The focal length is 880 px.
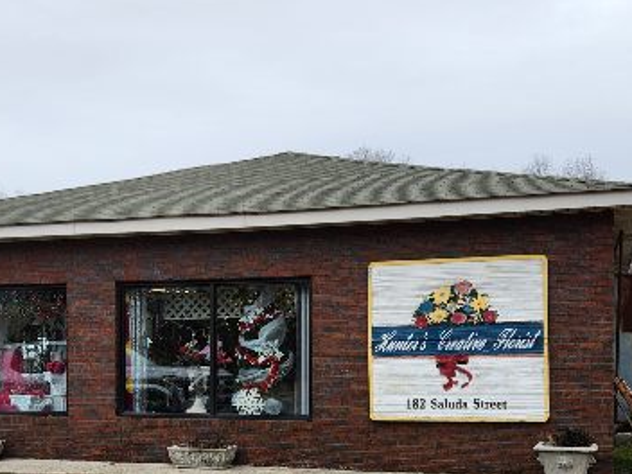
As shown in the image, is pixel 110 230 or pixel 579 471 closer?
pixel 579 471

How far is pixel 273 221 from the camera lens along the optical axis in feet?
35.4

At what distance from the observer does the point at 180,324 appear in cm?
1155

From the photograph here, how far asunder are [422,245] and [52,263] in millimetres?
4992

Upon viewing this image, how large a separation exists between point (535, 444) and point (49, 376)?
21.2 ft

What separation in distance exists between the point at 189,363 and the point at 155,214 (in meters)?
1.99

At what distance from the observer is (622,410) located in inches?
476

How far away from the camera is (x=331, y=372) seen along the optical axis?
423 inches

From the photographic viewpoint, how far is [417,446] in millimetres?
10369

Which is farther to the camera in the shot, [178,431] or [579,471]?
[178,431]

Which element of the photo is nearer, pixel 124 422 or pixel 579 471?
pixel 579 471

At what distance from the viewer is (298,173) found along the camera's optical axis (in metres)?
14.1

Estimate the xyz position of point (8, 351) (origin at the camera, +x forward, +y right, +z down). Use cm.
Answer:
(1204, -432, 159)

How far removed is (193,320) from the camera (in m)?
11.5

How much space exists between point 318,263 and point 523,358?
2.70 meters

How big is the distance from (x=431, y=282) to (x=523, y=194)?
1.47 meters

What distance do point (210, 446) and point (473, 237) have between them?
408cm

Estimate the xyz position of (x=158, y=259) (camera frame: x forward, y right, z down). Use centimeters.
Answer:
(1153, -207, 30)

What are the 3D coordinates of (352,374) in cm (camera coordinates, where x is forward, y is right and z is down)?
(1068, 45, 168)

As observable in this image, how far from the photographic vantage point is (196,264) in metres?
11.4

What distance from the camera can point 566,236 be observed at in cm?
1028
